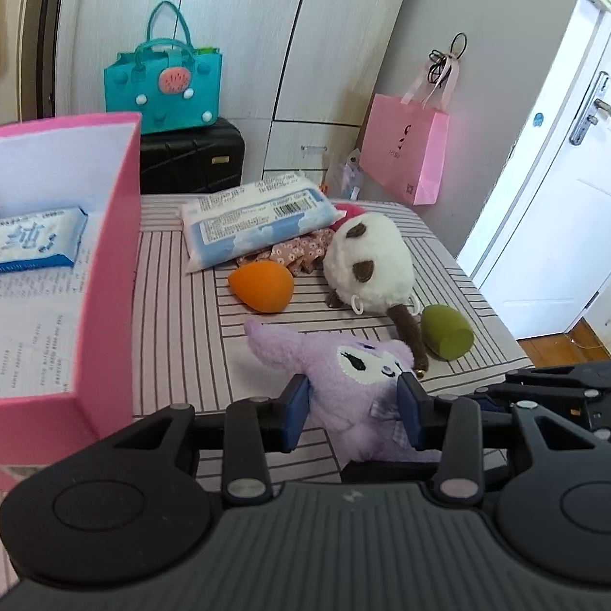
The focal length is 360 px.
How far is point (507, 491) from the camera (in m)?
0.056
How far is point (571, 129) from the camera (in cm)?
69.8
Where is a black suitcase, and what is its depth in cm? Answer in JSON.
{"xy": [201, 158], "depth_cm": 82.2}
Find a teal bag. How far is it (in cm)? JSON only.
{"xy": [172, 84], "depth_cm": 66.4}
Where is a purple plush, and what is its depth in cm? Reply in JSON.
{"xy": [352, 373], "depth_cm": 16.2}
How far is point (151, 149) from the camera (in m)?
0.731
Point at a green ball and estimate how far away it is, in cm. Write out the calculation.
Position in the image: (446, 331)
Edges: (425, 307), (464, 354)
Span in the image = √((464 - 425)² + (354 - 307)²) = 61 px
Physical span ≈ 5.3 cm
Depth = focal length · physical span / span in the image = 360 · 5.3 / 61 = 31.3 cm
